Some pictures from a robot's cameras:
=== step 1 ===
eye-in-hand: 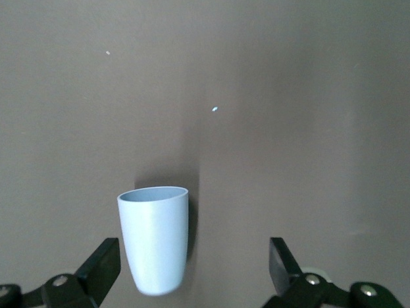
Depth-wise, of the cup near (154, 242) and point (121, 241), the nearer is the cup near (154, 242).
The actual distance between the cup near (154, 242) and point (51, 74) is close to 24.9 centimeters.
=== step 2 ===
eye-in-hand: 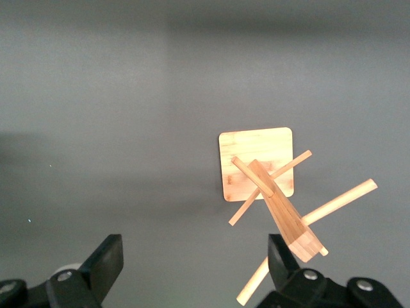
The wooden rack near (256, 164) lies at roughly 52.7 centimeters from the camera.
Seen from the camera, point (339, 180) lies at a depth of 57.0 centimeters.
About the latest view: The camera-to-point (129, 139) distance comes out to 57.0 centimeters.
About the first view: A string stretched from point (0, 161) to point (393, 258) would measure 55.0 centimeters.
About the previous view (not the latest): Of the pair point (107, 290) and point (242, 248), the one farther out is point (242, 248).
